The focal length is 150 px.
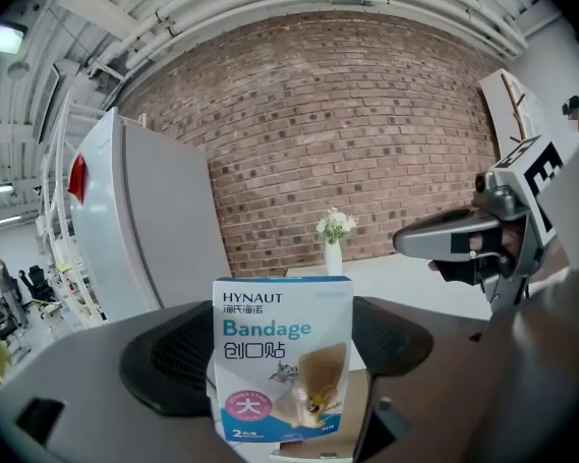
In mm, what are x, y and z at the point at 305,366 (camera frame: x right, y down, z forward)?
(10, 78, 73)

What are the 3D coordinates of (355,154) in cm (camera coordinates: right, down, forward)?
(35.8, -41.5, 73.8)

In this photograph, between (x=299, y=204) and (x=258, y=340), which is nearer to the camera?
(x=258, y=340)

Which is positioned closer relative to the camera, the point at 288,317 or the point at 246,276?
the point at 288,317

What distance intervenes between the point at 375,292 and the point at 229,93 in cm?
132.6

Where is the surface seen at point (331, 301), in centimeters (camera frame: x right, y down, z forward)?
(2.5, 4.2, 8.6)

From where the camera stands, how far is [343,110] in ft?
2.249

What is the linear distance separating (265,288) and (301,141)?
84.8cm

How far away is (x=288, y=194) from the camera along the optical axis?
82.6 cm

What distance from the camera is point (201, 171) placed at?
71.2 cm

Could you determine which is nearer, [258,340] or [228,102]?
[258,340]

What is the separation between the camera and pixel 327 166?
0.770 metres

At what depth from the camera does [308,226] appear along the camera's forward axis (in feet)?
2.805

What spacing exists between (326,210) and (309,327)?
786mm

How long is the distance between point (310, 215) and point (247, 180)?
1.338 feet

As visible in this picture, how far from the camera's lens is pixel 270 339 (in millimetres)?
75

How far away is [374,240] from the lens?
2.727 ft

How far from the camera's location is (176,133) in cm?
80.3

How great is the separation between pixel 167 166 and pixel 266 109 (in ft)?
2.009

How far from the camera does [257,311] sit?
78 mm

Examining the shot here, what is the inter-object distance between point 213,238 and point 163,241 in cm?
32.5
